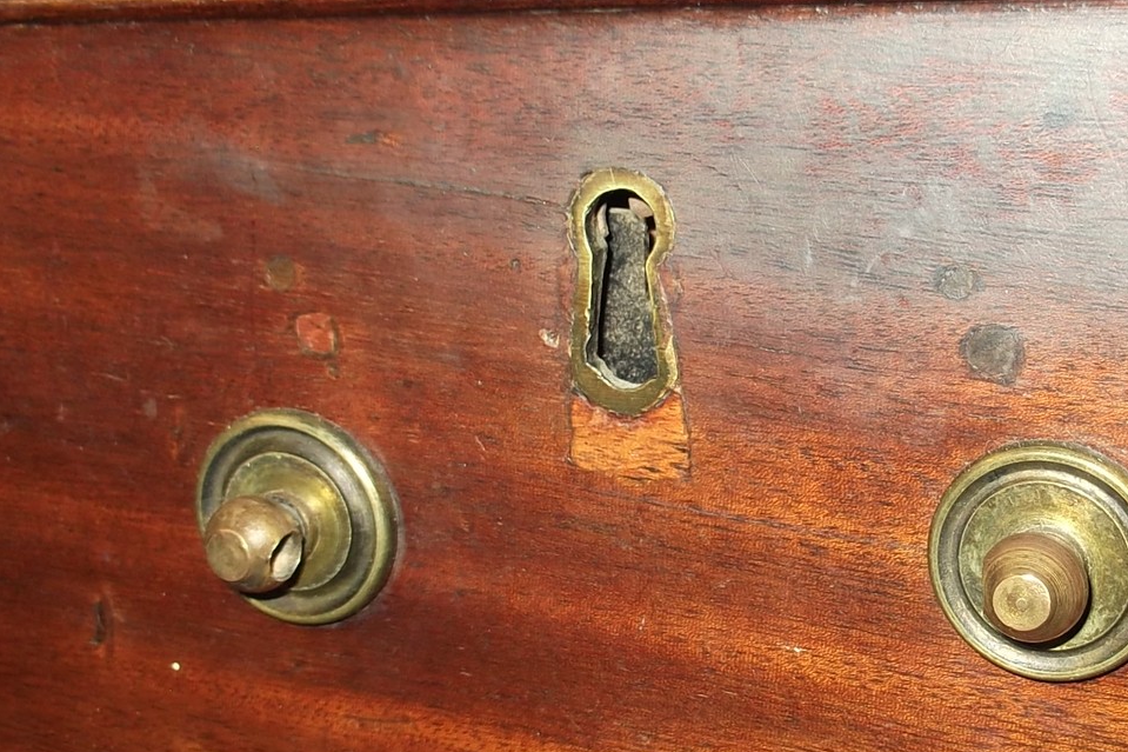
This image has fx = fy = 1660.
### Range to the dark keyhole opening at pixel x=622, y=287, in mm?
I'd say 193 mm.

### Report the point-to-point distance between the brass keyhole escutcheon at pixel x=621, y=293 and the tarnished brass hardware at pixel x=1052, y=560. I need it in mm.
Straight line: 59 mm.

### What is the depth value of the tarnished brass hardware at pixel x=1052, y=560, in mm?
About 172 mm.

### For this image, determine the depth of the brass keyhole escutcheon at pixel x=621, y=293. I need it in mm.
Approximately 193 mm.

